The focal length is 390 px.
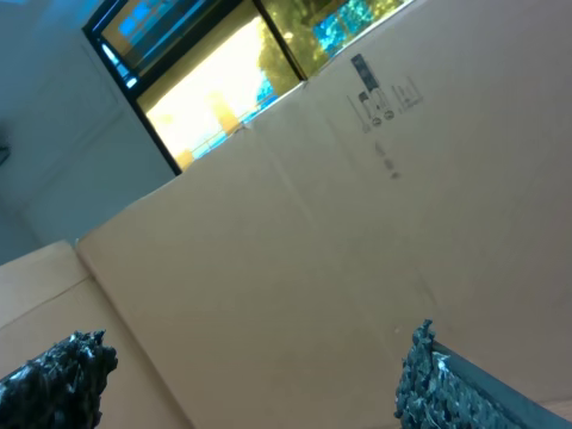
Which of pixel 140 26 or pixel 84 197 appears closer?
pixel 140 26

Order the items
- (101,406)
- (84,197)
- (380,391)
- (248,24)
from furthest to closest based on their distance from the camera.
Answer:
(84,197)
(248,24)
(101,406)
(380,391)

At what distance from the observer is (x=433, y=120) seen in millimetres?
679

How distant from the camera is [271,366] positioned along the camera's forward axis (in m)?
0.98

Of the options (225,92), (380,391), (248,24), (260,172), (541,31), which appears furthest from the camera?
(225,92)

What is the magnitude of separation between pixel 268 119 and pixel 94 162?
114.82 inches

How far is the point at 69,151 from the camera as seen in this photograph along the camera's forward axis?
3.22m

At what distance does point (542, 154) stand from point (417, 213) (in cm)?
21.3

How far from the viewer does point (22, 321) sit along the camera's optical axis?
97.9 centimetres

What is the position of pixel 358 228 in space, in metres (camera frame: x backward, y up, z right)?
(-0.785, -0.027, 0.142)

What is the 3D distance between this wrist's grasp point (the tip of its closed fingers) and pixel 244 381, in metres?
1.02

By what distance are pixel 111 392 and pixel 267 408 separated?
0.46 meters

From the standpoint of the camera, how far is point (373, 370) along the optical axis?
0.88 metres

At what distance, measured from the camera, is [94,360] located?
8.5cm

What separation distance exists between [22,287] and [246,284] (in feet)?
2.12

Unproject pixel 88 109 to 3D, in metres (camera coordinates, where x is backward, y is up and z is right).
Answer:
(-3.046, 0.865, -1.618)

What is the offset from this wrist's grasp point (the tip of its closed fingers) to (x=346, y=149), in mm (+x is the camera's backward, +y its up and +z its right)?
(-649, 158, 120)

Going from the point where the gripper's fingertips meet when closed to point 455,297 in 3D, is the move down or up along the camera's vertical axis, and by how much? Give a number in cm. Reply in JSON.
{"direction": "down", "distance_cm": 12.4}

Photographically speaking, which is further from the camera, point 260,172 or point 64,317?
point 64,317

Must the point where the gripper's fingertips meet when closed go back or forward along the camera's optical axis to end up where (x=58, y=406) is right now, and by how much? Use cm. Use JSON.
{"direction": "back", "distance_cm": 2.2}

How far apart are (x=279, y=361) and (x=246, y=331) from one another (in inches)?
4.33

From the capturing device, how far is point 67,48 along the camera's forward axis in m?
2.91

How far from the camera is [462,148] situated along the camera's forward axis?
2.222ft

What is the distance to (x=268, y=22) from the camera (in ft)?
8.82

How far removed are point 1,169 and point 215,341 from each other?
3598mm

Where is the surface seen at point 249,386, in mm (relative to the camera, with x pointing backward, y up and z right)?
(-1024, -459, -98)

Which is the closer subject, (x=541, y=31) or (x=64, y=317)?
(x=541, y=31)
